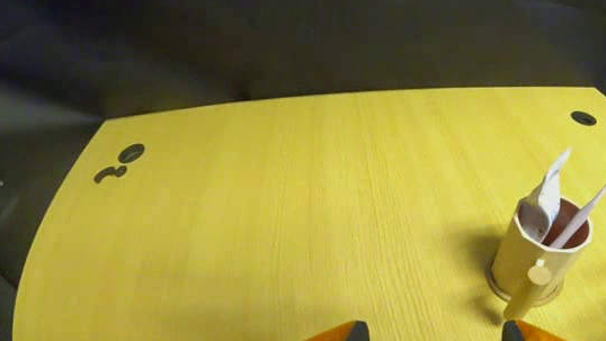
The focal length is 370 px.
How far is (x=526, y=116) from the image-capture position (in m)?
0.56

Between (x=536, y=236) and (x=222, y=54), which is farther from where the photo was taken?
(x=222, y=54)

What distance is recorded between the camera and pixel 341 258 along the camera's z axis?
39.0 cm

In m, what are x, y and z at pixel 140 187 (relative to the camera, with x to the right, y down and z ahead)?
(-0.258, 0.027, 0.520)

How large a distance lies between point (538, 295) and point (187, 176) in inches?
18.81

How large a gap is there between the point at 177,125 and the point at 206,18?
0.22m

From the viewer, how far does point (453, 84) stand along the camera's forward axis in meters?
0.61

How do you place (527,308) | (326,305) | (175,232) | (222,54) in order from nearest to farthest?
(527,308) < (326,305) < (175,232) < (222,54)

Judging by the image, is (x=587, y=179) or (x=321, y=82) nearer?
(x=587, y=179)

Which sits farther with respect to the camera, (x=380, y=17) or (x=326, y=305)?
(x=380, y=17)

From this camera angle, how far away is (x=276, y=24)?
1.697ft

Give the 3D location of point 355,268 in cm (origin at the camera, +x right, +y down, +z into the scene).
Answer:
(5.2, 12.0, 37.7)

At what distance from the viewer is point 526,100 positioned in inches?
23.94

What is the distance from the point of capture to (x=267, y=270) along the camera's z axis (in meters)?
0.39

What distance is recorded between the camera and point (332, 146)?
54.3 centimetres

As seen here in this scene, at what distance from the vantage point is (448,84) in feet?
2.01

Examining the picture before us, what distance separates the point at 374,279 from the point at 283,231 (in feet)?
0.42

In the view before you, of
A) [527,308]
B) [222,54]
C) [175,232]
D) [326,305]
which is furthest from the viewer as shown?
[222,54]

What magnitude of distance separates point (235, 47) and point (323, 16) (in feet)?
0.50

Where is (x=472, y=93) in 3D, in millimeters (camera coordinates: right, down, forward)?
(323, -175, 634)

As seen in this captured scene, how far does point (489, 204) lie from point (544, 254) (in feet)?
0.61

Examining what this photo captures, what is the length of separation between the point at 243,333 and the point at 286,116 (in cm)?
40.5

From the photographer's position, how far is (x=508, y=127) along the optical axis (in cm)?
54.3
